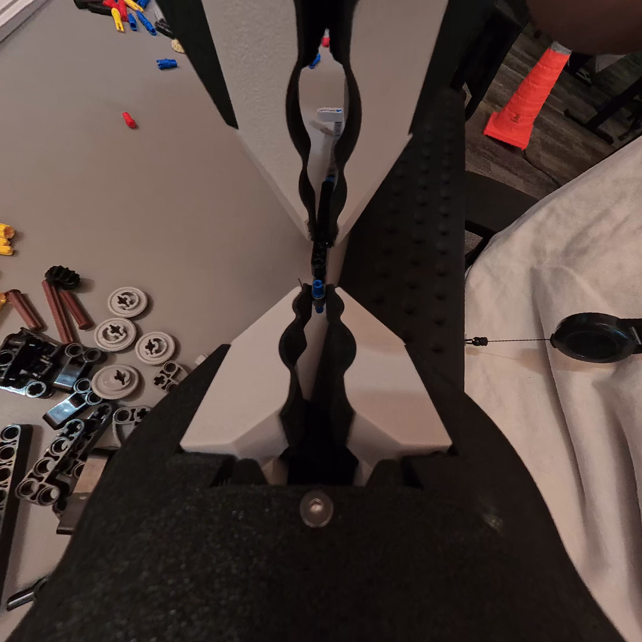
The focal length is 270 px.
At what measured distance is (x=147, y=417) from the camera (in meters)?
0.070

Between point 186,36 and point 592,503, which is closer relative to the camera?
point 186,36

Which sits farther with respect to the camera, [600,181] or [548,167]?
[548,167]

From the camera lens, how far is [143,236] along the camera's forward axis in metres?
0.171

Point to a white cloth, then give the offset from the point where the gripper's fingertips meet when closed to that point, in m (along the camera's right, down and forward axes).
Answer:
(555,451), offset (0.155, 0.101, 0.025)

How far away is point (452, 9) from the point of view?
7.0cm

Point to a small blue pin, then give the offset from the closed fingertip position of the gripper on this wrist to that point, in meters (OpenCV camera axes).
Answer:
[317,291], offset (-0.002, 0.000, -0.017)

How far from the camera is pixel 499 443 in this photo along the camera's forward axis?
6.5 centimetres

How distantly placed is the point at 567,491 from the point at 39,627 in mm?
244

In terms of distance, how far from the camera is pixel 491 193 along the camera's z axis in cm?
34.5

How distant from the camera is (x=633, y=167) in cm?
17.9

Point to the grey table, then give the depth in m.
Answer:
[174, 180], 0.191 m

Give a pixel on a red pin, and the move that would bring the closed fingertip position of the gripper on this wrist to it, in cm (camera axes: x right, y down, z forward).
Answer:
(129, 119), offset (-13.6, -12.8, 3.9)

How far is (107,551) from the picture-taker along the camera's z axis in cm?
4.7

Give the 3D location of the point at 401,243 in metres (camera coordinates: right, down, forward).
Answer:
(0.063, -0.060, 0.210)

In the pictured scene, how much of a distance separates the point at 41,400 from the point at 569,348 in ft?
0.923

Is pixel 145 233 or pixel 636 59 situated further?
pixel 636 59

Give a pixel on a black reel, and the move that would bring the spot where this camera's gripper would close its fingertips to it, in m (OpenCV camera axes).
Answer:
(594, 338), offset (0.147, 0.024, -0.007)

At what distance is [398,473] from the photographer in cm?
5.8

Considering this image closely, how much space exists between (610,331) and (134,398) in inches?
9.76

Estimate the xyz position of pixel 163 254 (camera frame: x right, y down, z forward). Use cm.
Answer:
(-10.0, -4.2, 17.1)

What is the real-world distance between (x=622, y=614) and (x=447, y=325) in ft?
0.595

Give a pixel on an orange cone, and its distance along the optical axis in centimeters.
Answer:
[528, 100], 162.3 centimeters
